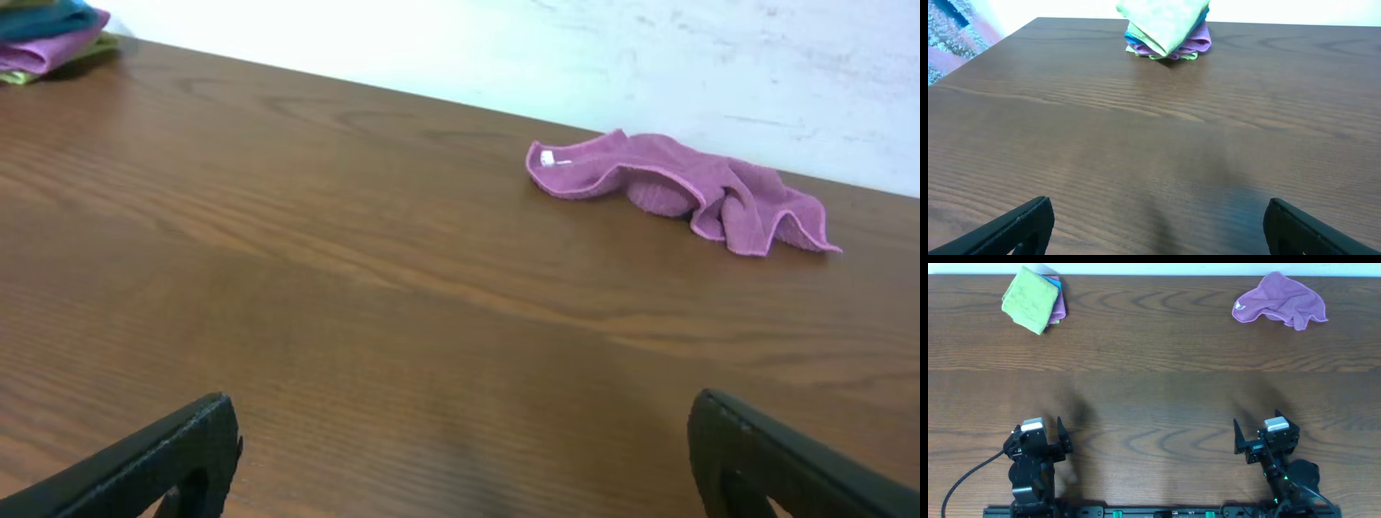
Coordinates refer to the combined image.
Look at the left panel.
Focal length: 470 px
How distant is the cloth near (690, 184) from the gripper fingertips?
A: 20.5 centimetres
B: 40.9 centimetres
B
